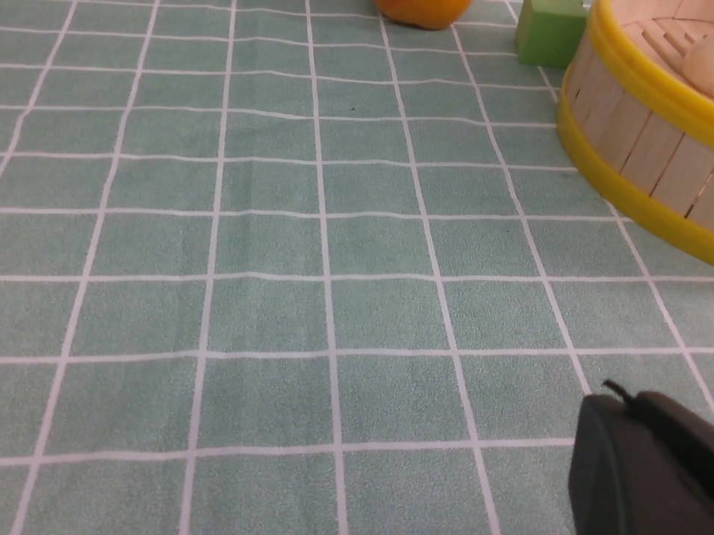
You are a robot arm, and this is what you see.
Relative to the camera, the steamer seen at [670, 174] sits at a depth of 307 mm.
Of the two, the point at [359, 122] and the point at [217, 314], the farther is the point at [359, 122].
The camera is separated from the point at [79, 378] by 237 mm.
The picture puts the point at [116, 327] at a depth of 254 mm.
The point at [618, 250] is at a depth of 314 mm.
